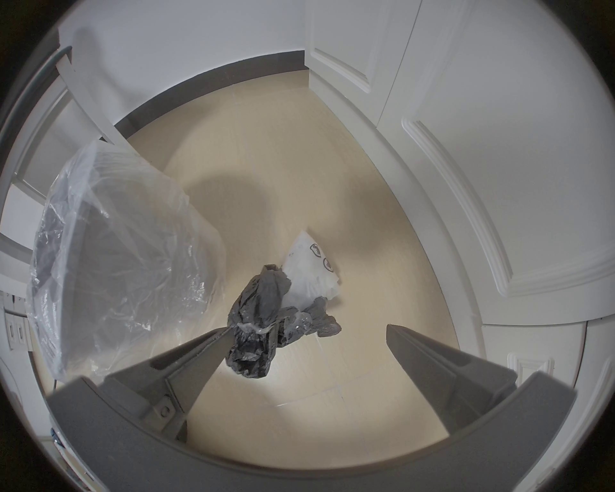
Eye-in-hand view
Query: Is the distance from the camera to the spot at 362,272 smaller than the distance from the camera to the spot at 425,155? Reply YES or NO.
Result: NO
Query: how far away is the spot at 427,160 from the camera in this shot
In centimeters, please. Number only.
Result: 19.9
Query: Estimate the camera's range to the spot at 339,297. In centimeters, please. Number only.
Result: 27.2
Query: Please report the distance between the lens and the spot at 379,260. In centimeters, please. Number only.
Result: 29.1
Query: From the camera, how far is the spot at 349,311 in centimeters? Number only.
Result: 26.5
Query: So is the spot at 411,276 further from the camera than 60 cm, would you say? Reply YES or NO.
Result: NO
